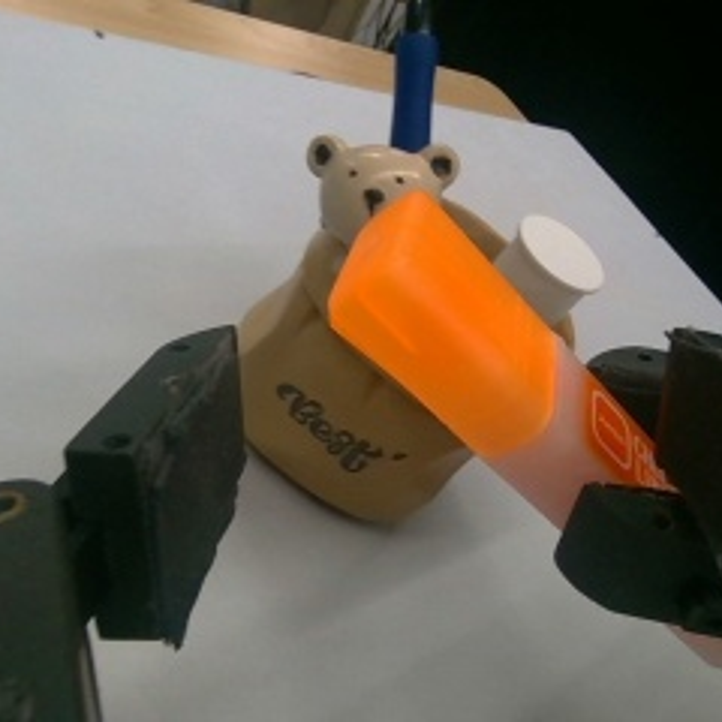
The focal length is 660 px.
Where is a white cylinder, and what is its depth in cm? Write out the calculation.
Position in the image: (546, 263)
Edge pixels: (517, 233), (581, 297)
Size in the image = sqrt((581 - 517)^2 + (297 - 233)^2) = 91 px
Actual size ≈ 2.3 cm
Distance from the camera = focal length * actual size / size in the image = 660 * 2.3 / 91 = 16.7 cm
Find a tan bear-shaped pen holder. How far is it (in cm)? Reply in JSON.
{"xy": [338, 428], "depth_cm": 17.7}
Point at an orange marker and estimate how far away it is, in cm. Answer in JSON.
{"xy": [425, 308], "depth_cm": 9.1}
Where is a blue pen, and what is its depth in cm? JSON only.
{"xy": [419, 43], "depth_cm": 17.4}
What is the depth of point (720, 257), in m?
1.07
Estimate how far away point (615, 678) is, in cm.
21.7
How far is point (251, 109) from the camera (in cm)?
33.5
